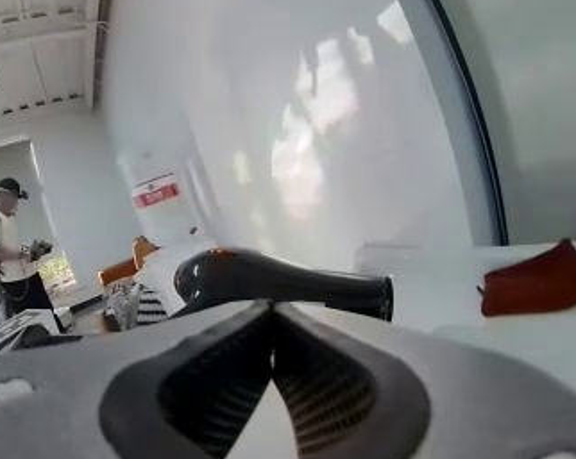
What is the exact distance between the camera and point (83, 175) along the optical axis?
10.362 ft

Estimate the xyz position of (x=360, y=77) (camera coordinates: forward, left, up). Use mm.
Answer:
(459, -146, 287)

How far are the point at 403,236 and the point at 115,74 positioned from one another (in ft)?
9.51

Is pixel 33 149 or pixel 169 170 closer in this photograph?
pixel 169 170

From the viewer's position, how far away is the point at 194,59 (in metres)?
0.89

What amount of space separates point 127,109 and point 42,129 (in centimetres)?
210.1

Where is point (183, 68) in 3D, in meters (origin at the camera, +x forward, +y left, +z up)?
(0.983, 0.459, 0.692)

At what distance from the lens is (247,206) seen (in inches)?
38.84

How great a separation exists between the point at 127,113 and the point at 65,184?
195.2 centimetres

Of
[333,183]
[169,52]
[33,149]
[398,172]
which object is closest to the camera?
[398,172]

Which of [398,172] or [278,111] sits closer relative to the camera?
[398,172]

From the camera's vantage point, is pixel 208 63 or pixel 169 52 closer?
pixel 208 63

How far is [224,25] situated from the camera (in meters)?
0.68

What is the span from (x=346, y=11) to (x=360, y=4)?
0.112ft

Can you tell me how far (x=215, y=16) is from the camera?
2.259ft

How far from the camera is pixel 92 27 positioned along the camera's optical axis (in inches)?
69.23

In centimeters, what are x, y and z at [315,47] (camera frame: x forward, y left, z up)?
(49.5, -6.7, 38.8)

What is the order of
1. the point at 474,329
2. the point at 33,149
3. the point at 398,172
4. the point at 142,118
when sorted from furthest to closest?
the point at 33,149 → the point at 142,118 → the point at 398,172 → the point at 474,329

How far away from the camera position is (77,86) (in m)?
2.78

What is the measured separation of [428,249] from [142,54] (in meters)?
1.84

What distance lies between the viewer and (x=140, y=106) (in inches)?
65.35

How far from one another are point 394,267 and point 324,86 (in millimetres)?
412

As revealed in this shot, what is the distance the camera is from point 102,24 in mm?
1790
